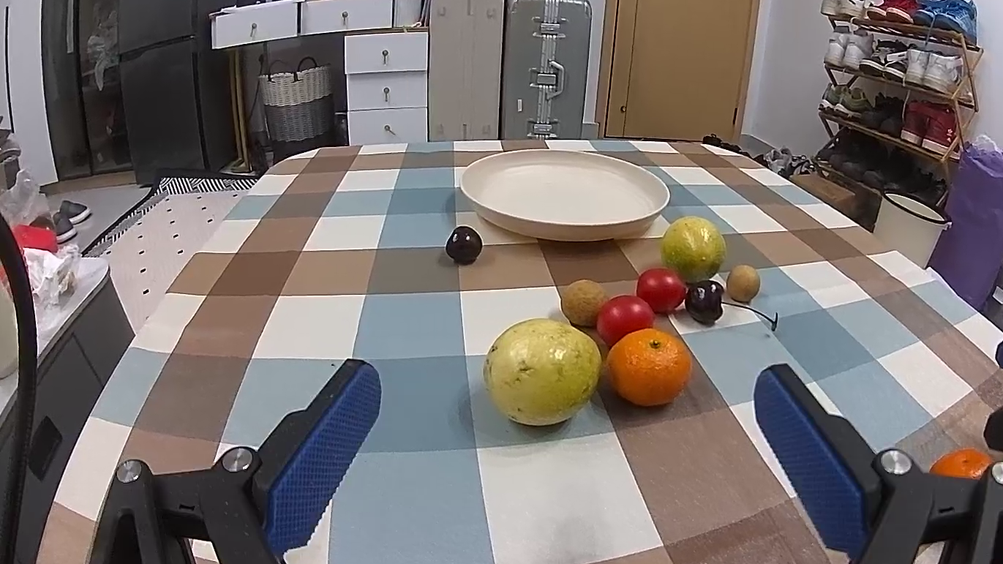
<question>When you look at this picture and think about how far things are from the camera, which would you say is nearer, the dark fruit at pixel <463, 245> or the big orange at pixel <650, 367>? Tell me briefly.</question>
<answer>It looks like the big orange is nearer.</answer>
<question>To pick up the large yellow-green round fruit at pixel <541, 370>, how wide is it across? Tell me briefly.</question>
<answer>Around 54 mm, I'd say.</answer>
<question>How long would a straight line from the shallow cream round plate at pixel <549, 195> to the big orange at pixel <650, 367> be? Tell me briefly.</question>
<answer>That's roughly 313 mm.</answer>
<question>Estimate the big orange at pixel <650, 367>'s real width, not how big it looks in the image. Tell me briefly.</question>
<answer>Looks like 45 mm.</answer>
